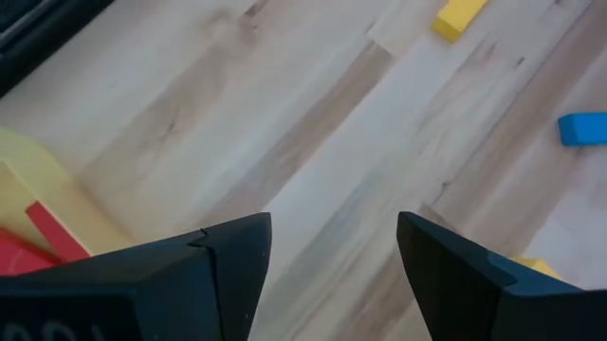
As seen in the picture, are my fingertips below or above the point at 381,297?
above

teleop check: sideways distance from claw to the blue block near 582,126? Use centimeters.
right: 21.3

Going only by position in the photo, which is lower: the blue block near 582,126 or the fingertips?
the fingertips

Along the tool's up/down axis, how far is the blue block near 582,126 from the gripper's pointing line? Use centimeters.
up: 0.8

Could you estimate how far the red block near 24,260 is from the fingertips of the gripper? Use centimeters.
23.2

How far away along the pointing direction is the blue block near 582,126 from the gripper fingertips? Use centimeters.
14.8

